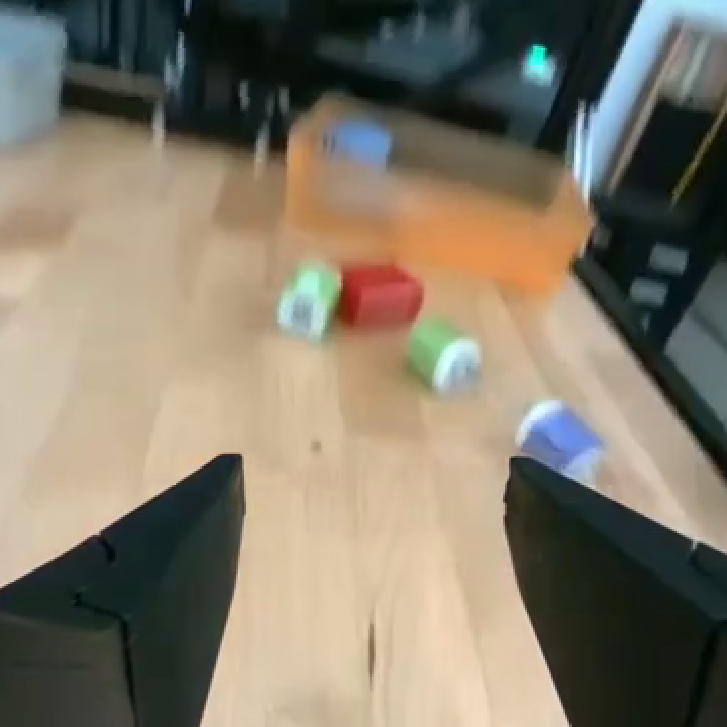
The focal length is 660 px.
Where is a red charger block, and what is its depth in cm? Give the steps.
Location: (378, 289)
Edge pixels: (380, 265), (380, 326)
Size in the image = 326 - 265 = 61 px
Physical size ≈ 4.3 cm
Depth = focal length * physical size / size in the image = 660 * 4.3 / 61 = 46.5 cm
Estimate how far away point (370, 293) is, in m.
0.421
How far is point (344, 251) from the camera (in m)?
0.530
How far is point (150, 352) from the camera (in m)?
0.363
